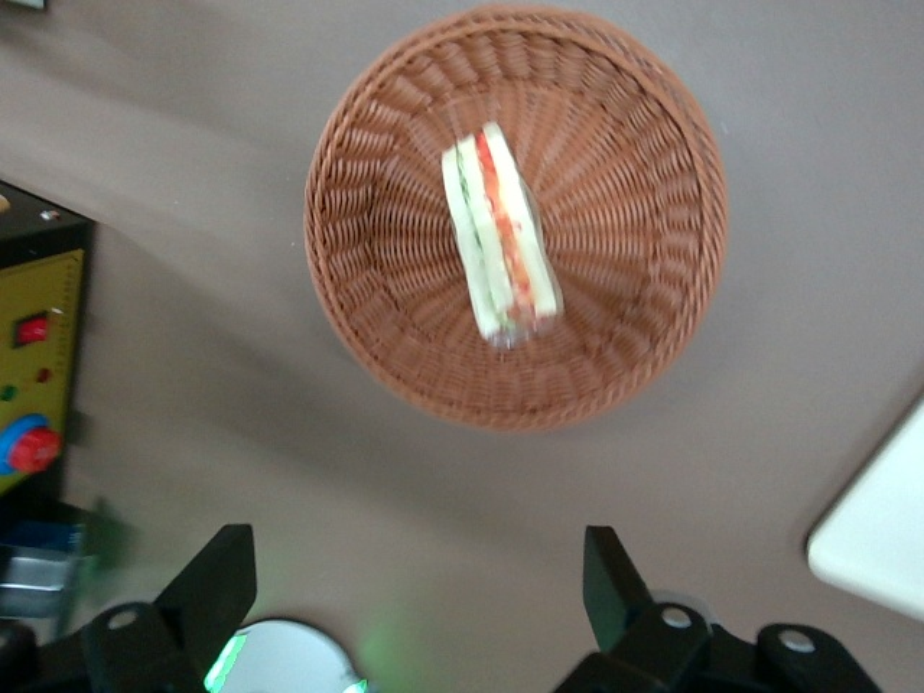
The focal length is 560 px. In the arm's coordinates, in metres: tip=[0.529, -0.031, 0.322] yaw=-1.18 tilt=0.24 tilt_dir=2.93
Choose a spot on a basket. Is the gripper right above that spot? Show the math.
Basket: at (614, 150)
Going straight down, the gripper lands at: (485, 331)
Error right in the picture ≈ 0.082 m
Error up in the picture ≈ 0.101 m
Picture right, in the arm's axes = (cos(yaw), sin(yaw)) = (cos(-1.18), sin(-1.18)) = (0.381, -0.925)
Picture up, in the arm's axes = (-sin(yaw), cos(yaw)) = (0.925, 0.381)
Move = error right * picture right + error up * picture up = 0.082 * (0.381, -0.925) + 0.101 * (0.925, 0.381) = (0.125, -0.037) m
Goal = tip + move = (0.529, -0.031) + (0.125, -0.037) = (0.654, -0.068) m
Distance to move = sqrt(0.125^2 + (-0.037)^2) = 0.130 m
Lined up (within 0.02 m)? 0.130 >= 0.02, so no
